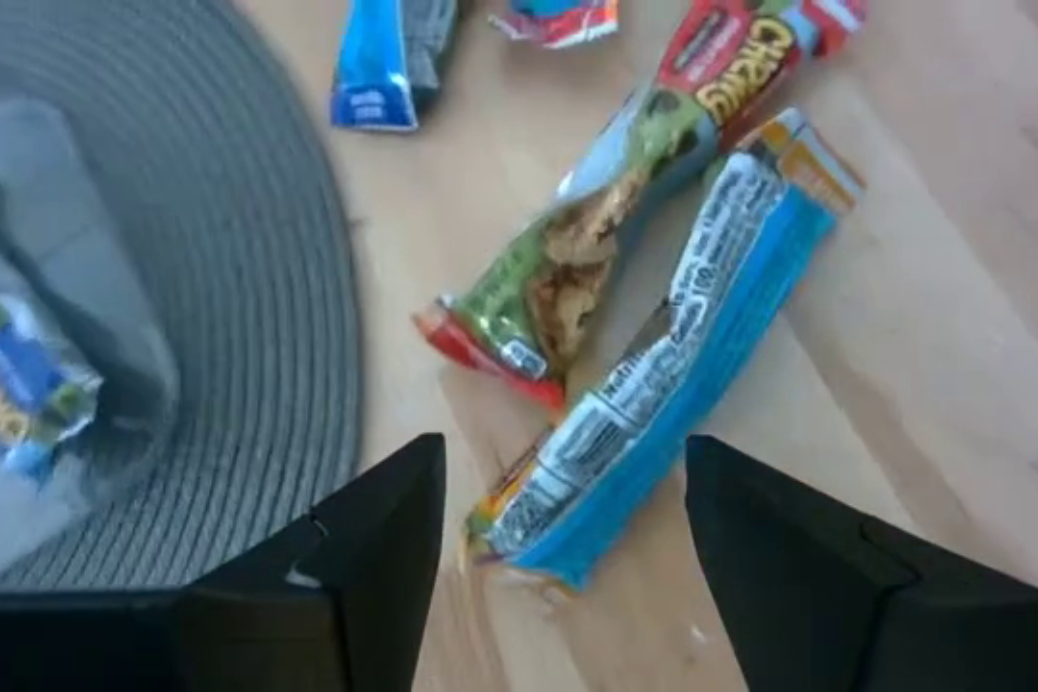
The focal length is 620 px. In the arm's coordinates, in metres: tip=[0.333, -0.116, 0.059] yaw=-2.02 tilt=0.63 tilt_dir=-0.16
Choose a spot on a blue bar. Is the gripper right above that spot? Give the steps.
Blue bar: at (658, 393)
Spot straight below the gripper: (581, 470)
Offset right in the picture ~ 0.017 m
Offset up in the picture ~ 0.017 m
Picture right, in the arm's axes = (cos(yaw), sin(yaw)) = (cos(-2.02), sin(-2.02)) = (-0.434, -0.901)
Picture up, in the arm's axes = (-sin(yaw), cos(yaw)) = (0.901, -0.434)
Move = offset right * picture right + offset up * picture up = 0.017 * (-0.434, -0.901) + 0.017 * (0.901, -0.434) = (0.008, -0.023) m
New position = tip + move = (0.333, -0.116) + (0.008, -0.023) = (0.341, -0.139) m
Distance to move = sqrt(0.008**2 + (-0.023)**2) = 0.024 m
Lined up (within 0.02 m)? 0.024 >= 0.02, so no
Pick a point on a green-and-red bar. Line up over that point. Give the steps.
Green-and-red bar: at (591, 260)
Spot straight below the gripper: (581, 470)
Offset right in the picture ~ 0.004 m
Offset up in the picture ~ 0.047 m
Picture right, in the arm's axes = (cos(yaw), sin(yaw)) = (cos(-2.02), sin(-2.02)) = (-0.434, -0.901)
Picture up, in the arm's axes = (-sin(yaw), cos(yaw)) = (0.901, -0.434)
Move = offset right * picture right + offset up * picture up = 0.004 * (-0.434, -0.901) + 0.047 * (0.901, -0.434) = (0.041, -0.024) m
New position = tip + move = (0.333, -0.116) + (0.041, -0.024) = (0.374, -0.140) m
Distance to move = sqrt(0.041**2 + (-0.024)**2) = 0.048 m
Lined up before moving (within 0.02 m)? 0.048 >= 0.02, so no
